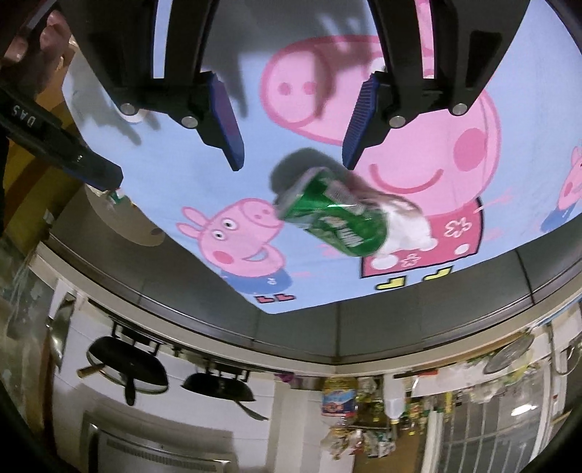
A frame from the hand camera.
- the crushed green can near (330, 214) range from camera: 16.9 centimetres
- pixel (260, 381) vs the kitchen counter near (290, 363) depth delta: 36.1 centimetres
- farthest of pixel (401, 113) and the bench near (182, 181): the bench near (182, 181)
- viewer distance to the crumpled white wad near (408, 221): 20.7 centimetres
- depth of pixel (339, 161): 20.0 centimetres
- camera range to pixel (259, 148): 20.1 centimetres
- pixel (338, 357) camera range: 77.2 centimetres
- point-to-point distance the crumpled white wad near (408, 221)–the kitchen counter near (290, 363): 66.3 centimetres
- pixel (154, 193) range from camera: 25.4 centimetres
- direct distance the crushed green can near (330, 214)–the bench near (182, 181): 17.9 centimetres
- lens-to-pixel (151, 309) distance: 48.4 centimetres
